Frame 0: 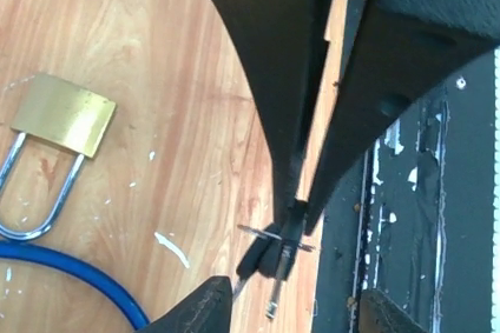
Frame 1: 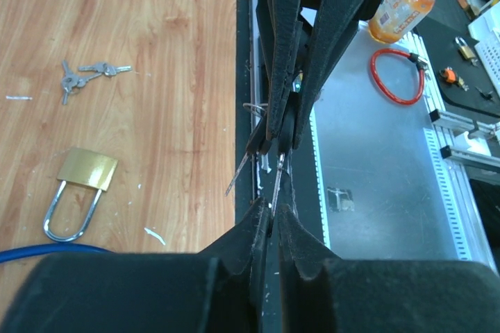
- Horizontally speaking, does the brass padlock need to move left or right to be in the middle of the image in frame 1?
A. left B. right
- B.
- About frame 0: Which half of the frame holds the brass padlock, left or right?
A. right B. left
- B.
